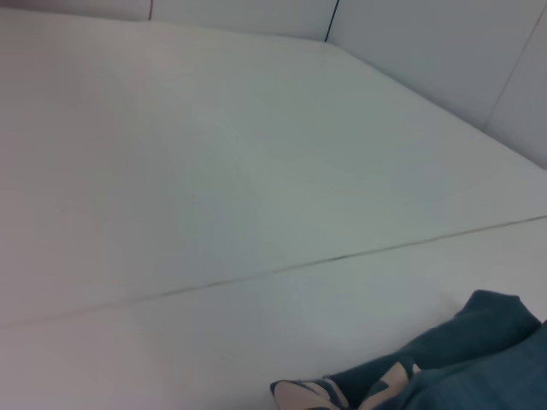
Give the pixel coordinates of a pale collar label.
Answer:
[308, 395]

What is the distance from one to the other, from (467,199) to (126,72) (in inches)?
16.46

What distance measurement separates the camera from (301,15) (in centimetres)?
98.3

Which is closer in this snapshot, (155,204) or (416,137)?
(155,204)

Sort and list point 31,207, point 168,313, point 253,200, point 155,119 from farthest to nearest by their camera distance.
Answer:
point 155,119
point 253,200
point 31,207
point 168,313

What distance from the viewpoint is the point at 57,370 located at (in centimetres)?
26.0

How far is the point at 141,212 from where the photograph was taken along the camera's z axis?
0.391m

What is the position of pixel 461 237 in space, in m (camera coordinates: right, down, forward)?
(0.184, 0.028, 0.496)

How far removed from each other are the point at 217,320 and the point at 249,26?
0.728 meters

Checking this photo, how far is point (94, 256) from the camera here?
13.25 inches

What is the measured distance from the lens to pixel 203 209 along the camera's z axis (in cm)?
41.6

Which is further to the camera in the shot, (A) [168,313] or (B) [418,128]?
(B) [418,128]

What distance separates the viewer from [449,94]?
0.867 m

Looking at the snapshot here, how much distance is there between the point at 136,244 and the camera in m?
0.358

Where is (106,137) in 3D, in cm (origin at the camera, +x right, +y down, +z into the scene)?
(-14.6, -6.5, 47.5)

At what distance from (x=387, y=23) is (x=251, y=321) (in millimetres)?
772

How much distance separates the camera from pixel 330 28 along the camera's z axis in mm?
1044

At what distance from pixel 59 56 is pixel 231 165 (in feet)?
0.880

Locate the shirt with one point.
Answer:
(479, 359)
